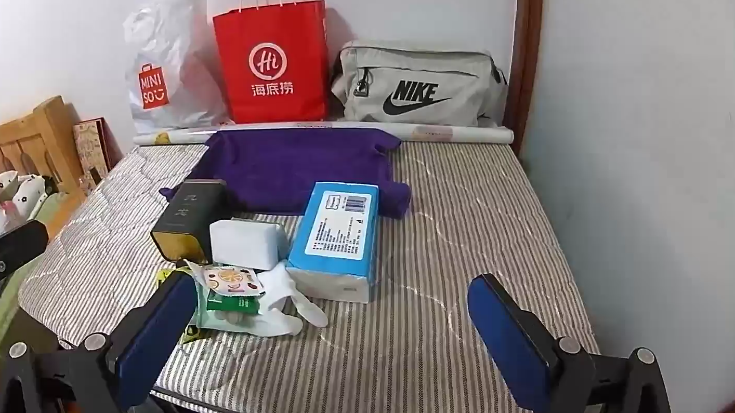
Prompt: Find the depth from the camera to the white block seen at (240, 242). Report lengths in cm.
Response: About 36.4 cm.

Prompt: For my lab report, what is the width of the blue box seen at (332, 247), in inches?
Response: roughly 3.7 in

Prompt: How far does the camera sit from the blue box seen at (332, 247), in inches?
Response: 13.8 in, roughly.

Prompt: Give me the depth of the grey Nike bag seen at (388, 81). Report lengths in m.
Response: Maybe 0.630 m.

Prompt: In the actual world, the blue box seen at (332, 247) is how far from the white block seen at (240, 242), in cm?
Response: Roughly 11.0 cm.

